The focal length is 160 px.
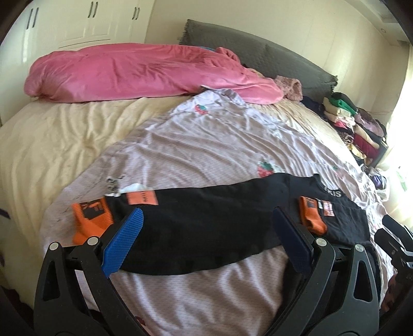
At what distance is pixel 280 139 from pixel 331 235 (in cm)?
33.6

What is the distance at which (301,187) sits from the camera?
32.1cm

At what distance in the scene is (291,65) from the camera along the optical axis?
151.0 cm

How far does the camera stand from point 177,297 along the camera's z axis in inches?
5.20

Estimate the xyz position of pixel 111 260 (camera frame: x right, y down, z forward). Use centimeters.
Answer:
(-5.0, 5.0, 6.1)

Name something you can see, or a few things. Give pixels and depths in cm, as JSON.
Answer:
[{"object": "lilac strawberry sheet", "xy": [207, 145], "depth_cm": 36.5}, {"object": "pink duvet", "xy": [134, 75], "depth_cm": 53.7}, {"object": "orange cuff", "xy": [90, 215], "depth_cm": 15.3}]

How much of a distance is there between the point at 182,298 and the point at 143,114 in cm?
45.7

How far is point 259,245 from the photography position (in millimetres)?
188

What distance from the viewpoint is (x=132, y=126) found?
1.234 feet

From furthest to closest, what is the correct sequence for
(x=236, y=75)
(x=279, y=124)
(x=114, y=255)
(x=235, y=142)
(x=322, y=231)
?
(x=236, y=75)
(x=279, y=124)
(x=235, y=142)
(x=322, y=231)
(x=114, y=255)

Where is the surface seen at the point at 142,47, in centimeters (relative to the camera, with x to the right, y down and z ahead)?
(-41.1, -75.3, 75.3)

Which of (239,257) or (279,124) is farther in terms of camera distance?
(279,124)

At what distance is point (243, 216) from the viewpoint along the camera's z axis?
0.761 feet

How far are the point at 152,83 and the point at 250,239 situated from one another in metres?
0.630

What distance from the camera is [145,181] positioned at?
24.7 centimetres

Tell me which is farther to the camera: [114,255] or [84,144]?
[84,144]

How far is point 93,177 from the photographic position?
227 mm

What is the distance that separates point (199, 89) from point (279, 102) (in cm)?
80.9
